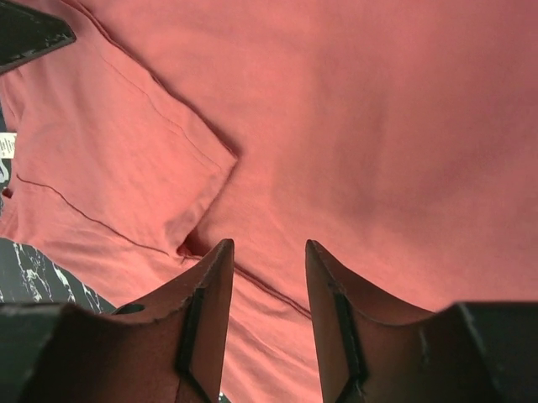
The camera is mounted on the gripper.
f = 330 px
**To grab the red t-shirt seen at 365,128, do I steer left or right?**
right

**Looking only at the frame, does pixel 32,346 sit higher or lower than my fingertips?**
lower

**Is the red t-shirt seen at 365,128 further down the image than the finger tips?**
no

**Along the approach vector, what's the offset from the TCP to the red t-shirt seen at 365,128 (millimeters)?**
45 mm

